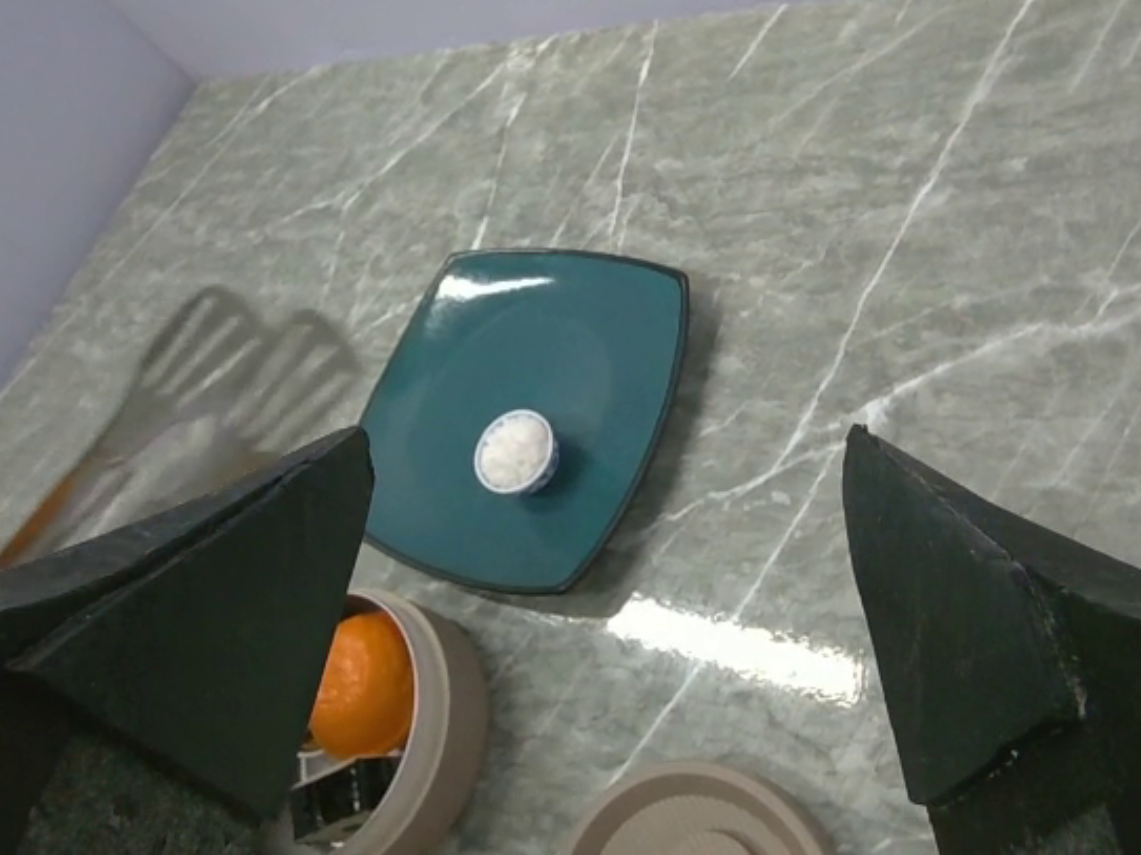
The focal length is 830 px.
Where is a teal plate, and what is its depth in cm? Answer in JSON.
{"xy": [562, 335], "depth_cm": 44.6}
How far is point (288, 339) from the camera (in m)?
0.569
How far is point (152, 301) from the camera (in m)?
0.673
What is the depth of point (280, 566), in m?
0.112
